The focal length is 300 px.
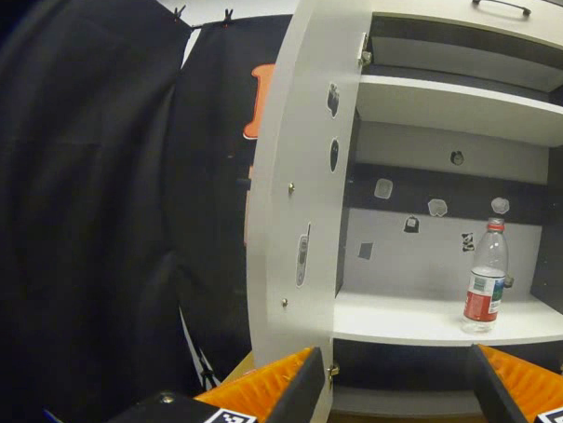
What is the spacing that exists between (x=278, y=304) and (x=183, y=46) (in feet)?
3.922

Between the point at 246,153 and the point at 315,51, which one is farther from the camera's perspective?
the point at 246,153

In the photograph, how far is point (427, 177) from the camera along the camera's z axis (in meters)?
0.623

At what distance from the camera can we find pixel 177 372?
845mm

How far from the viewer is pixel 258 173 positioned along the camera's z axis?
18.4 centimetres

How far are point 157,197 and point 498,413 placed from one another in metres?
0.955

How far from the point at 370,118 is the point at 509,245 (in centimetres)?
49.1

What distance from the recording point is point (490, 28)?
12.74 inches

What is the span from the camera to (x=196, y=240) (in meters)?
0.930

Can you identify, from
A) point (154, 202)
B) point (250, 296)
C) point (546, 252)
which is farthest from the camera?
point (154, 202)

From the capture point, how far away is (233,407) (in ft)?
0.300

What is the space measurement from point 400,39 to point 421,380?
2.666ft

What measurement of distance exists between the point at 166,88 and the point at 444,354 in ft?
4.009

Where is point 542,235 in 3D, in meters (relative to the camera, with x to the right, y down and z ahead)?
(0.610, 0.071, 0.504)

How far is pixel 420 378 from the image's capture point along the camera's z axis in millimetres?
496

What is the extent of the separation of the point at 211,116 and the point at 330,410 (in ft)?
3.163

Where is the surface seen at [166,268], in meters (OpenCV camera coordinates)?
(-0.380, 0.194, 0.884)

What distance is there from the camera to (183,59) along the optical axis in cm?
98.8

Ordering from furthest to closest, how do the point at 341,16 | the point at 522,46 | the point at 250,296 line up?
the point at 522,46, the point at 341,16, the point at 250,296

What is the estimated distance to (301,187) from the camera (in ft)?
0.777

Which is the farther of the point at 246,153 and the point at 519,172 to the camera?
the point at 246,153

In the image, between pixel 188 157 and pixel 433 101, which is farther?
pixel 188 157

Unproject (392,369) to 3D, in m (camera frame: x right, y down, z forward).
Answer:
(0.211, 0.405, 0.548)
